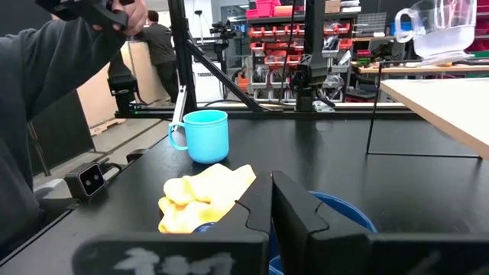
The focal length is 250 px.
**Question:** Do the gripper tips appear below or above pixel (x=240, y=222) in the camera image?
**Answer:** above

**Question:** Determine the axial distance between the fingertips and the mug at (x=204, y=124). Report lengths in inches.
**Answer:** 13.6 in

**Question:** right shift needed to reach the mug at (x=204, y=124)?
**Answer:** no

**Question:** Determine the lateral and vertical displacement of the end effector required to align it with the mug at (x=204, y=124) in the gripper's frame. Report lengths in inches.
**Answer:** left 3.5 in and down 3.3 in

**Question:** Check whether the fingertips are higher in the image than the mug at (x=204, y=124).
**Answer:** no

